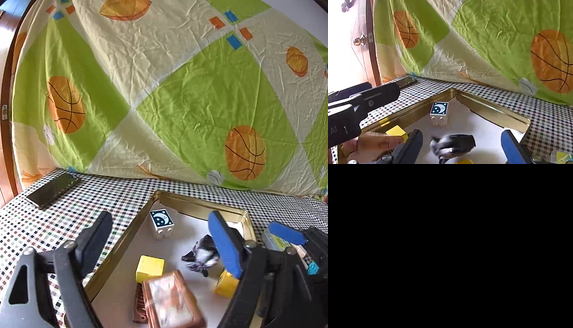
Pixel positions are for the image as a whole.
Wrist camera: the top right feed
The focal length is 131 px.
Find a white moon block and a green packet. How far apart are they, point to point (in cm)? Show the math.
White moon block: pixel (439, 113), depth: about 24.6 cm
Green packet: pixel (564, 157), depth: about 14.5 cm
Offset in the image plane: about 21.8 cm
Depth offset = 24.6 - 14.5 = 10.1 cm
Straight-line distance = sqrt(offset in the image plane^2 + depth offset^2) = sqrt(21.8^2 + 10.1^2) = 24.0 cm
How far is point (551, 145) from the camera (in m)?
0.200
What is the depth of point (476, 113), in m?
0.296
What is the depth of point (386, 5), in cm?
41.5
